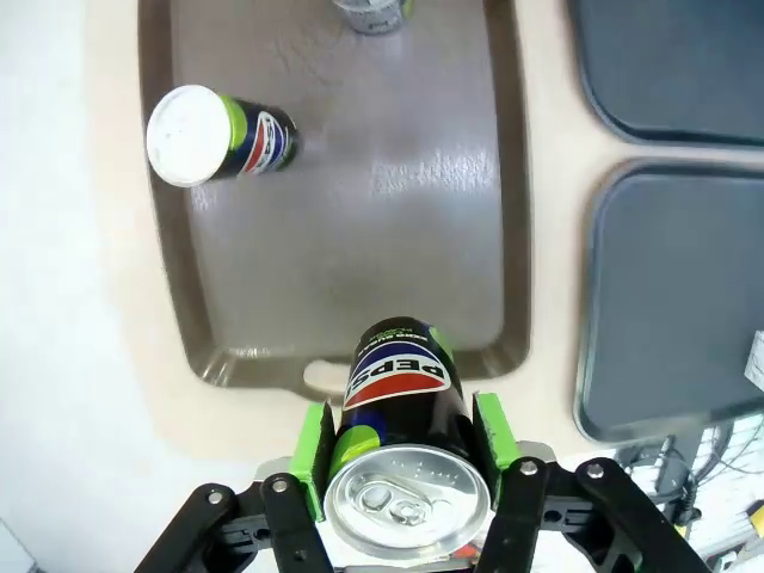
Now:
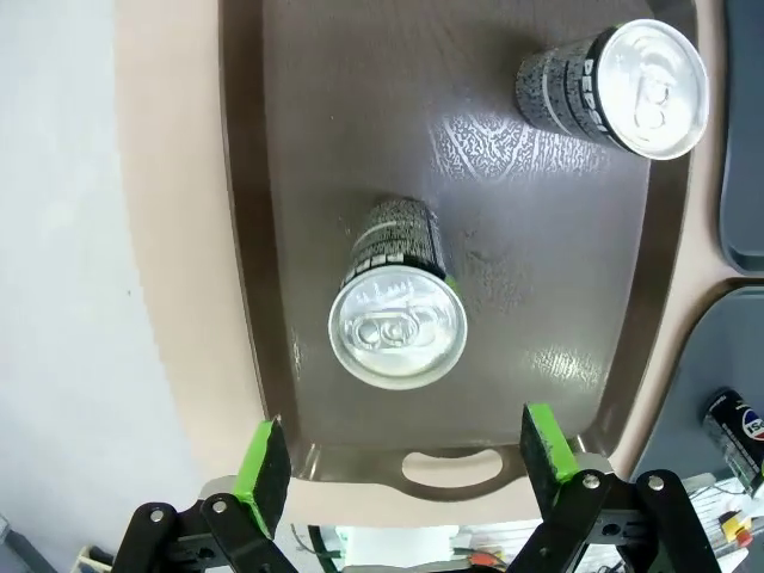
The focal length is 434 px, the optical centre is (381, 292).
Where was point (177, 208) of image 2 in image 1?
[120, 149]
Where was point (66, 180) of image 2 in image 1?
[50, 144]
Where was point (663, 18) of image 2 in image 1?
out of view
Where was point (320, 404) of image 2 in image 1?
[228, 311]
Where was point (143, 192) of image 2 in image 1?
[99, 142]
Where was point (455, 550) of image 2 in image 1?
hidden
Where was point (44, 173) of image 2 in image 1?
[37, 142]
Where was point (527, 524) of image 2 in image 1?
hidden
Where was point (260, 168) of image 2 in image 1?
hidden
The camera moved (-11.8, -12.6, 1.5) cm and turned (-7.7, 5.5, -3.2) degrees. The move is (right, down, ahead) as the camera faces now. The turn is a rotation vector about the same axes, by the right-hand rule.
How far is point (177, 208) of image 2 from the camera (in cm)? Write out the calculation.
In image 1: (120, 149)
Lens distortion: too large to triangulate
Estimated depth ≈ 26.5 cm
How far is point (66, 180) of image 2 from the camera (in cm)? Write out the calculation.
In image 1: (50, 144)
Lens distortion: too large to triangulate
Estimated depth ≈ 25.8 cm
